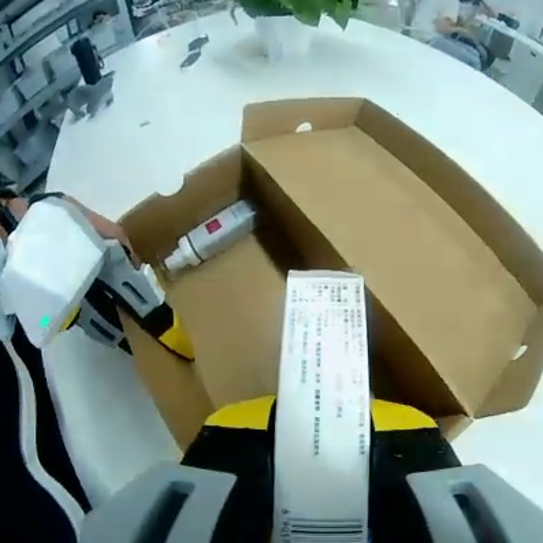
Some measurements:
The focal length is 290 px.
### Find which of the round white table at pixel <192, 90> and the white soft packet at pixel <322, 350> lies farther from the camera.
the round white table

### Does the white bottle at pixel <208, 238> surpass 2.5cm in width? (Y/N)
Y

### Which is nearer to the camera, would you say: the brown cardboard shoe box at pixel <397, 234> or the white bottle at pixel <208, 238>?
the brown cardboard shoe box

